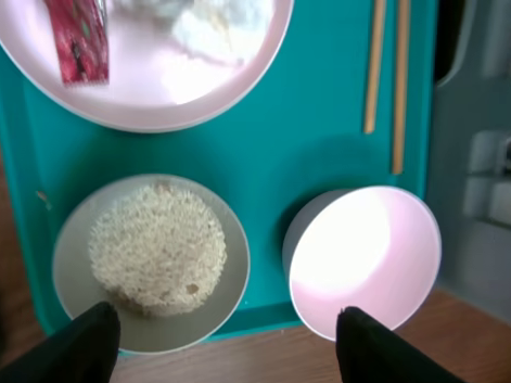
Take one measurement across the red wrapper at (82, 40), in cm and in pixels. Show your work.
Real size ~ 3.0 cm
Edge pixels: (55, 43), (107, 38)
Size in pixels = sqrt((107 - 55)**2 + (43 - 38)**2) = 52 px
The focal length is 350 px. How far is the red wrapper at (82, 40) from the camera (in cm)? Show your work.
Depth = focal length * real size / size in pixels = 350 * 3.0 / 52 = 20.2 cm
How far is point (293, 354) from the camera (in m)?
0.312
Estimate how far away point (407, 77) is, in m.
0.272
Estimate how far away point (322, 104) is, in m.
0.267
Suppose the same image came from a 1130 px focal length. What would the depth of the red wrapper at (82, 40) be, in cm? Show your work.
Depth = focal length * real size / size in pixels = 1130 * 3.0 / 52 = 65.2 cm
